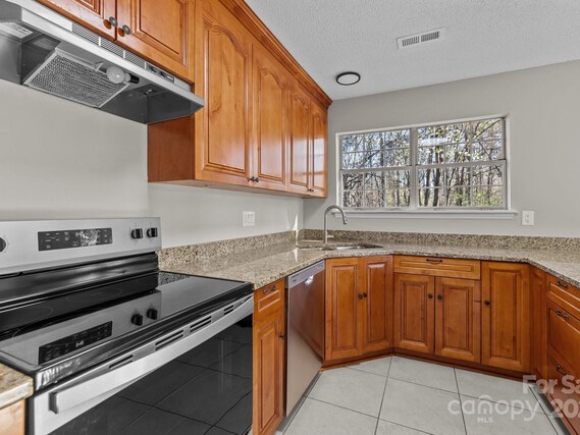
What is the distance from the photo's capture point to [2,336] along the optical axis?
2.52ft

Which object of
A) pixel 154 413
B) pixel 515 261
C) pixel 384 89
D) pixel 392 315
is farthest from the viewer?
pixel 384 89

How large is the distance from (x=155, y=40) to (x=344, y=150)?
2.29m

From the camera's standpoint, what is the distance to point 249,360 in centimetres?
125

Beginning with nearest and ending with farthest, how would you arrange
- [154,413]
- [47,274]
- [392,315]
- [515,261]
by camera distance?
[154,413]
[47,274]
[515,261]
[392,315]

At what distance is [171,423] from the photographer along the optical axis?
34.6 inches

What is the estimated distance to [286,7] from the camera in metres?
1.72

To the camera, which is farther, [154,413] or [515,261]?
[515,261]

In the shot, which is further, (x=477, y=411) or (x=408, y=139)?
(x=408, y=139)

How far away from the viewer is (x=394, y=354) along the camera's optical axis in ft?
7.73

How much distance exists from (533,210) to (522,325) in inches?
39.2

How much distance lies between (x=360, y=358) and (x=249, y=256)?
1.18m

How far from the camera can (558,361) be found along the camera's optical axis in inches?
62.0

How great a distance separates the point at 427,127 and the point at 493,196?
2.85ft

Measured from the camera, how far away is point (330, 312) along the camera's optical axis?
2.15 m

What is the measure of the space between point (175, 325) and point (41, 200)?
0.78m

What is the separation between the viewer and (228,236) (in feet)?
7.04

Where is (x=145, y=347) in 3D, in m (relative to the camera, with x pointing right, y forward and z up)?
(-0.38, 0.80, -0.34)

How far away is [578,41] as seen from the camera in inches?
78.2

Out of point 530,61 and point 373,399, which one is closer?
point 373,399

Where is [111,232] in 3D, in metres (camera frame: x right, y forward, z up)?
(-0.77, 1.32, -0.07)

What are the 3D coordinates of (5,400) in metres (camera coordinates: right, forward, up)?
(-0.48, 0.53, -0.31)

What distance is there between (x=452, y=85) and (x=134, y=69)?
268 cm
